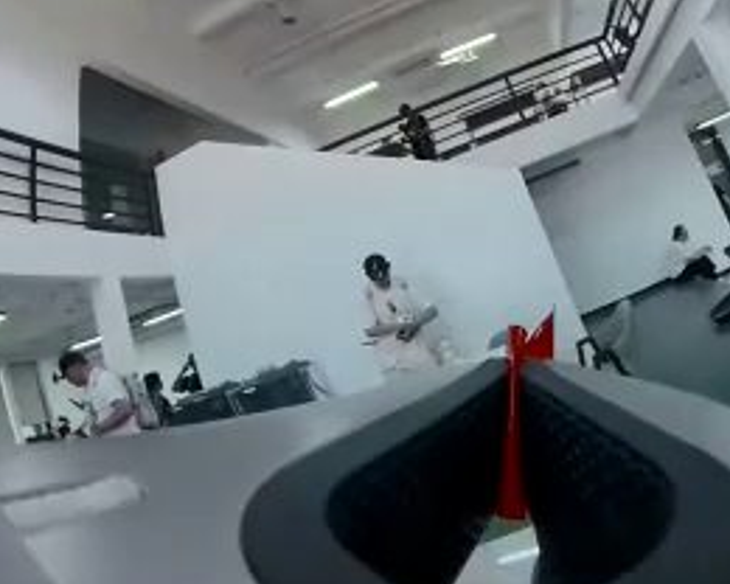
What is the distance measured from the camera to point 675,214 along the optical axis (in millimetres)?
4432

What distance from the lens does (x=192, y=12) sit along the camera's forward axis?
5593 millimetres

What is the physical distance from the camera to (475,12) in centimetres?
643.6

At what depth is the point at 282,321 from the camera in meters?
4.393

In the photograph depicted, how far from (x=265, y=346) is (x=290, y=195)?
58.26 inches

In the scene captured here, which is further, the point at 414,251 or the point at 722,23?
the point at 414,251

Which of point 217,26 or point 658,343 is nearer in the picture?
point 658,343

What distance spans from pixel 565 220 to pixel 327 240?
3.008 metres

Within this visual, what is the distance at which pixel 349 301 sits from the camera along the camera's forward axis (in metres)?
4.120

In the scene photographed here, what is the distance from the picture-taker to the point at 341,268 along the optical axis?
412.6 cm

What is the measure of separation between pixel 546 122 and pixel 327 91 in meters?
5.223

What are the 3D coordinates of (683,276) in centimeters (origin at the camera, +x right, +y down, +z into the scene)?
(390.4, 3.3, 442.5)

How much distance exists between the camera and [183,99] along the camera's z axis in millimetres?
5889

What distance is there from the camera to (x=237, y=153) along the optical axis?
14.817 ft

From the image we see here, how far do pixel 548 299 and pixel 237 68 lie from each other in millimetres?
6474

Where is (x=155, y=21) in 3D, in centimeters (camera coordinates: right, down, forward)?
(-323.3, -347.3, 537.5)

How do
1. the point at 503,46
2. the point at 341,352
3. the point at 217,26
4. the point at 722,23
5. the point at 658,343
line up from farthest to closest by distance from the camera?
1. the point at 503,46
2. the point at 217,26
3. the point at 341,352
4. the point at 658,343
5. the point at 722,23

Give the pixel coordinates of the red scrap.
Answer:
[515, 478]
